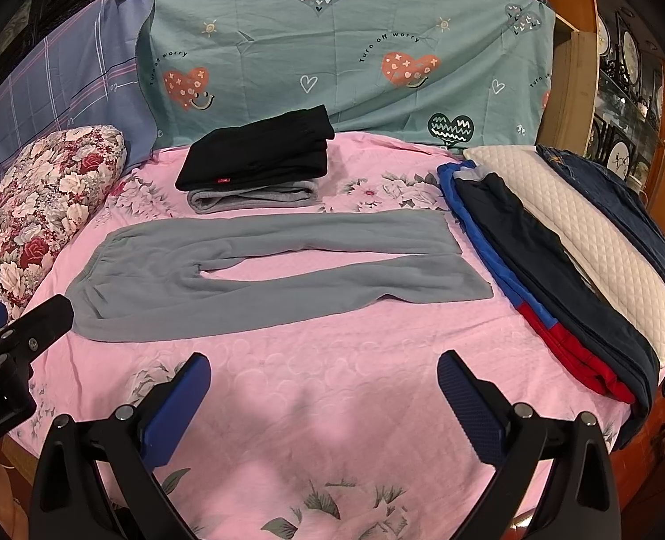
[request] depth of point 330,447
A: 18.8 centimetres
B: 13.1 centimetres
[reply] A
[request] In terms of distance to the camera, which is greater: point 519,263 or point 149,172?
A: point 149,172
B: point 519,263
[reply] A
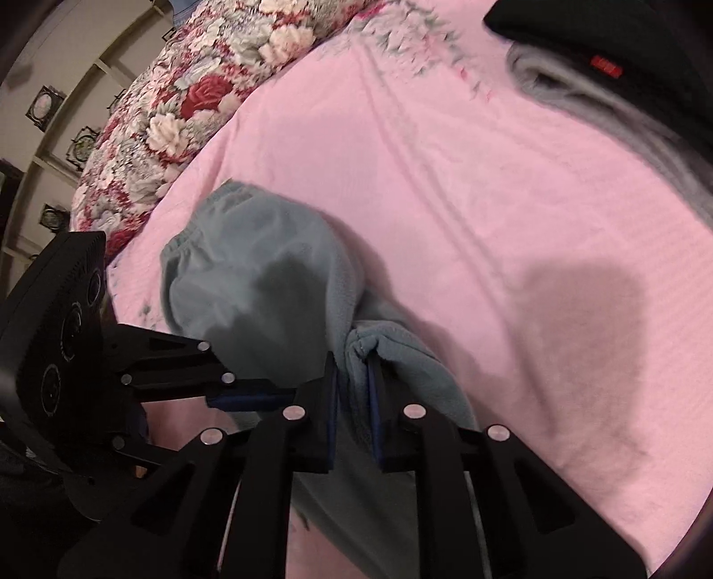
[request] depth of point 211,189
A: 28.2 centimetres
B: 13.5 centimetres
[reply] A
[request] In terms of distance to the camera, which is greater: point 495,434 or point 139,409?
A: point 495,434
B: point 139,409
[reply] B
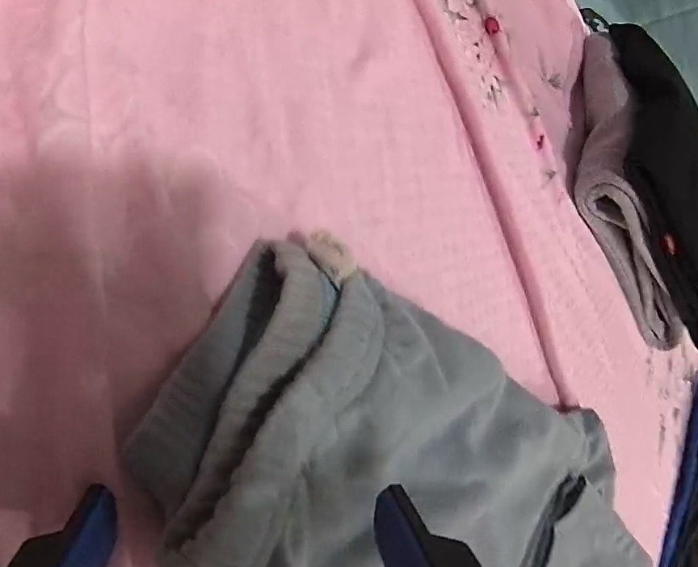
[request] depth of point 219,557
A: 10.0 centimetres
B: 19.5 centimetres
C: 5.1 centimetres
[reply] A
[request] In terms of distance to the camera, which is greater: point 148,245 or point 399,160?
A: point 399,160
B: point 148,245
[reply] A
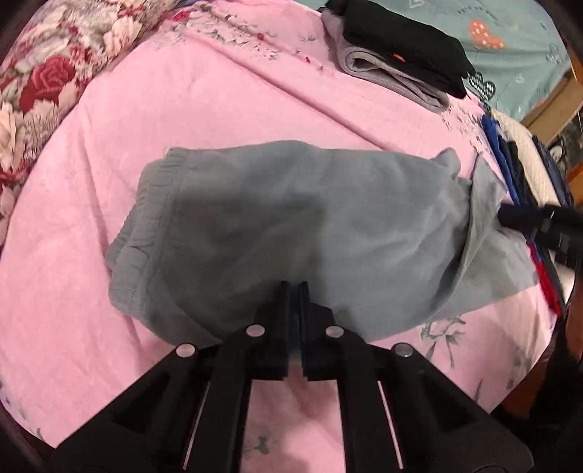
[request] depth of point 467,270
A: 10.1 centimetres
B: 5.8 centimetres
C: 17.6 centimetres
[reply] C
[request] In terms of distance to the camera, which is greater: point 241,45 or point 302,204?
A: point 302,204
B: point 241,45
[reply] B
